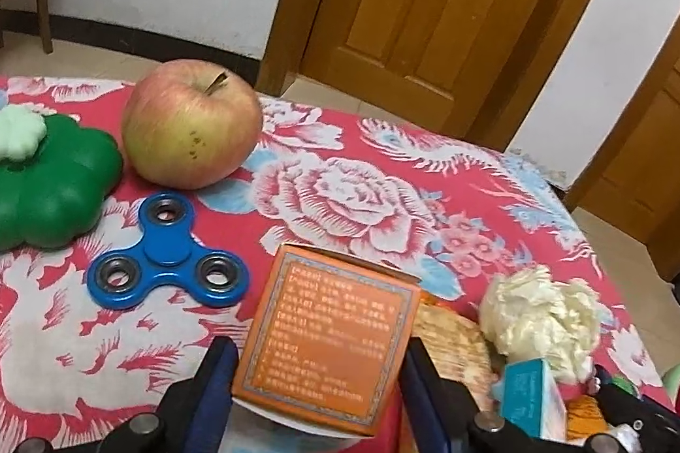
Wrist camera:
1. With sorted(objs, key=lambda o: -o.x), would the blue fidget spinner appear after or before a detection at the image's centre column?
after
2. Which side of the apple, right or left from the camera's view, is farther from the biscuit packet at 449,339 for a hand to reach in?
left
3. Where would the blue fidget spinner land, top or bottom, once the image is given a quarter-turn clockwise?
top
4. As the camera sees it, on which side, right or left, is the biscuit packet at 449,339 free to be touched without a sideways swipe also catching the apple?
right
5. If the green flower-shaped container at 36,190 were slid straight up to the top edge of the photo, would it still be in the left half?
yes
